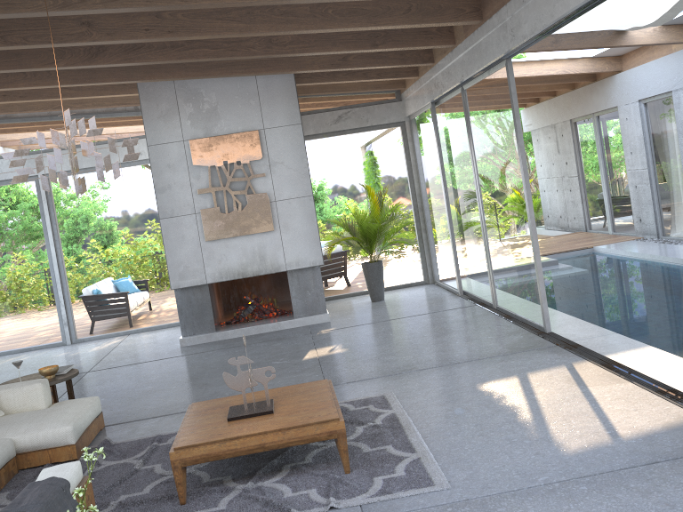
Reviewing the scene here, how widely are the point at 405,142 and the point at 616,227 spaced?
18.1 feet

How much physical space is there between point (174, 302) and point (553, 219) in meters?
10.2

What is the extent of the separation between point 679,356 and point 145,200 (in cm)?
856

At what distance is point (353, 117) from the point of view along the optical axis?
12585mm

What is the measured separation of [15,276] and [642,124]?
1078cm

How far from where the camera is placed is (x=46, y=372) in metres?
7.13

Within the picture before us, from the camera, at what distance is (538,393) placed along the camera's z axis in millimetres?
5854

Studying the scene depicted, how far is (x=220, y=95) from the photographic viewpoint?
407 inches

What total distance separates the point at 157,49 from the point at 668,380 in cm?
605

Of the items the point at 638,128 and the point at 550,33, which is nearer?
the point at 550,33

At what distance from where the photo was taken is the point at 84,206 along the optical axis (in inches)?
487

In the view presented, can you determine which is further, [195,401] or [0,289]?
[0,289]

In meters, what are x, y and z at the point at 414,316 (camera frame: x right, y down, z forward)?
(0.94, 0.76, 10.07)

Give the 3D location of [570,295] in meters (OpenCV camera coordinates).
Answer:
(2.93, 0.50, 10.08)

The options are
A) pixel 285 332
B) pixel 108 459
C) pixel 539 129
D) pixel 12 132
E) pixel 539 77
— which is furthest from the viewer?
pixel 539 129

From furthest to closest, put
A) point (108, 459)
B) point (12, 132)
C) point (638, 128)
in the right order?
point (638, 128)
point (12, 132)
point (108, 459)

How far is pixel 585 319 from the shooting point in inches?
334

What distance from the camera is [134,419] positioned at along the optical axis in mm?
7035

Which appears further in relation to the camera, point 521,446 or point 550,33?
point 550,33

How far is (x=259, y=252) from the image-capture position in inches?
414

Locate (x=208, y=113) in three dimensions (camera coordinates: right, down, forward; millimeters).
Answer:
(-1748, -1879, 10334)

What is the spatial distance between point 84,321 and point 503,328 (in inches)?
278

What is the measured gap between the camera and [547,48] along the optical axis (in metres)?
11.5
